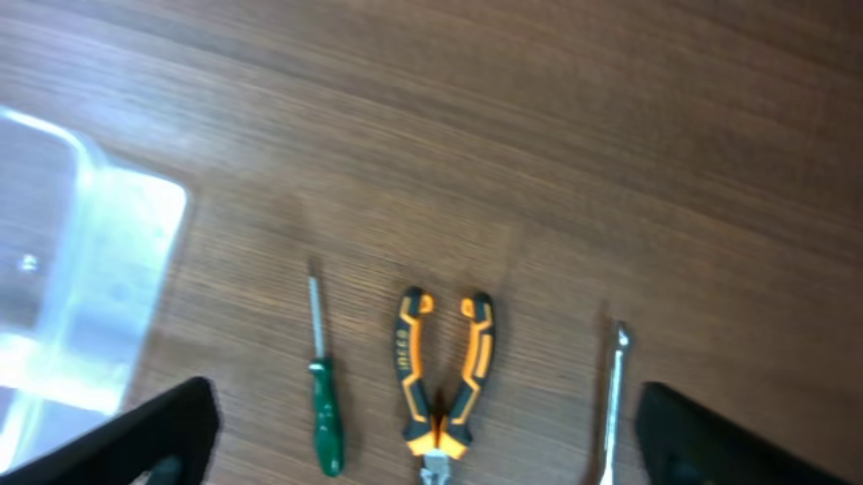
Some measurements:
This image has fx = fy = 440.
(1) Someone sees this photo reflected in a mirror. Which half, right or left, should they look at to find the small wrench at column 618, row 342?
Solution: left
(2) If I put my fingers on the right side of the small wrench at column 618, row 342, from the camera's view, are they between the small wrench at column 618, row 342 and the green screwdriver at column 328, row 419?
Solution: no
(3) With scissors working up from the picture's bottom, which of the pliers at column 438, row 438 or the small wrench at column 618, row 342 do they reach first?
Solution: the pliers
